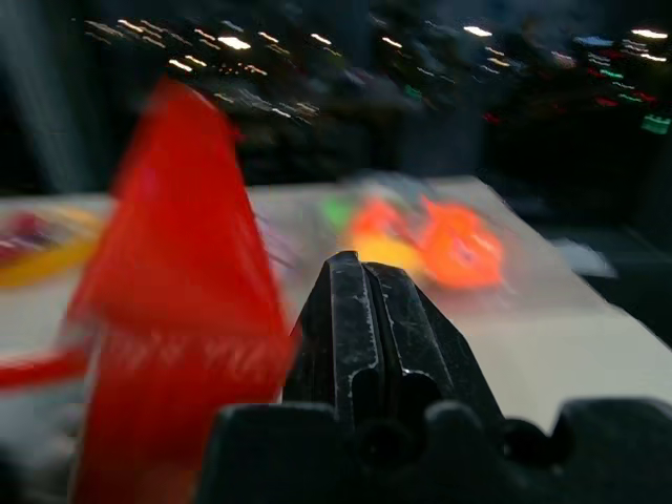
Estimate how far from the lens pixel (427, 433) is. (Unit: centimeters) Number only. 5.8
Quick one: depth of pixel (174, 377), in centimeters? Number only. 7.7
Tell me the distance between the camera and pixel (186, 329). (Unit: centimeters) Number only. 7.9
How far does pixel (361, 427) lie from the point of view of this shot, in centimeters? Number only. 5.9
